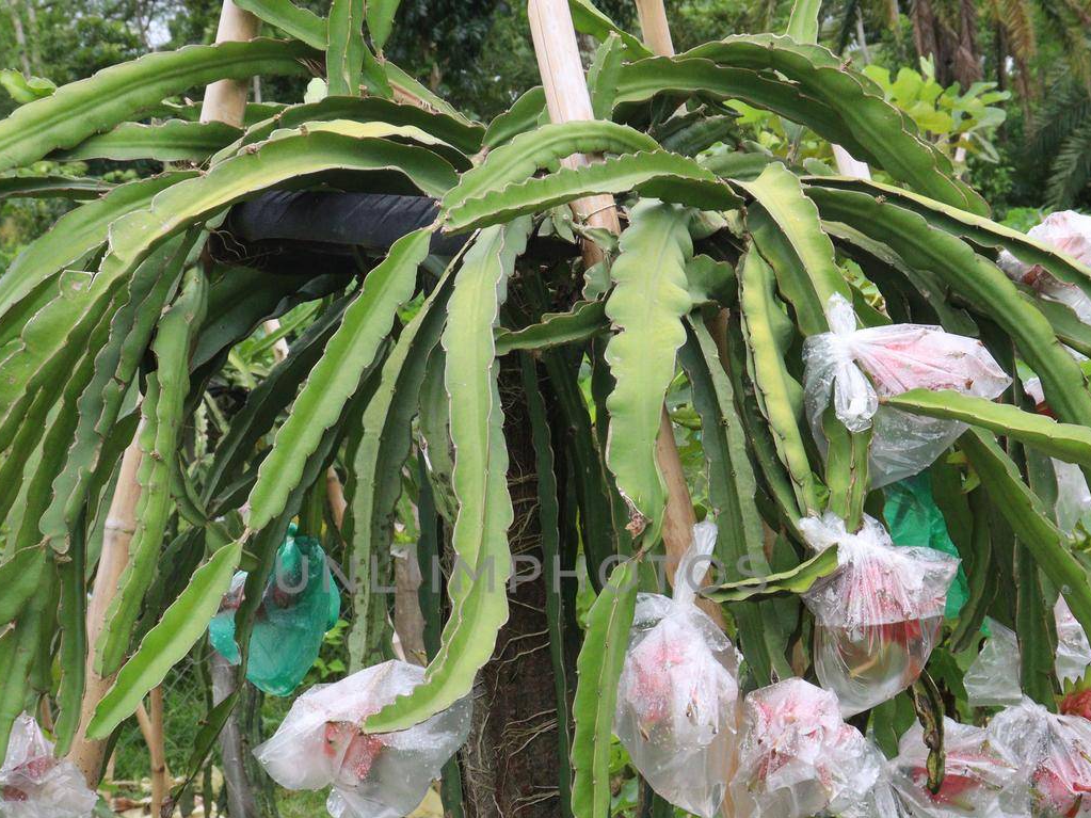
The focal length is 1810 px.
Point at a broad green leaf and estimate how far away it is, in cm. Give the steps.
Position in the image: (470, 481)
Opposite edges: (445, 707), (496, 230)
Size in pixels = √((496 - 445)² + (707 - 230)²) = 480 px
Actual size ≈ 37.2 cm
Depth = focal length · actual size / size in pixels = 1810 · 37.2 / 480 = 140.3 cm
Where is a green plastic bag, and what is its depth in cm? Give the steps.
Position in the image: (283, 616)
Opposite edges: (253, 683), (318, 541)
Size in pixels = √((318 - 253)² + (683 - 541)²) = 156 px
Actual size ≈ 16.5 cm
Depth = focal length · actual size / size in pixels = 1810 · 16.5 / 156 = 191.4 cm
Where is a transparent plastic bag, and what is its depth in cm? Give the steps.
Position in the image: (679, 690)
Opposite edges: (690, 813), (696, 526)
Size in pixels = √((696 - 690)² + (813 - 526)²) = 287 px
Actual size ≈ 23.2 cm
Depth = focal length · actual size / size in pixels = 1810 · 23.2 / 287 = 146.3 cm
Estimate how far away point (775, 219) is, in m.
1.489
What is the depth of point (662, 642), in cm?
147.0
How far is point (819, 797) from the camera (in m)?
1.431
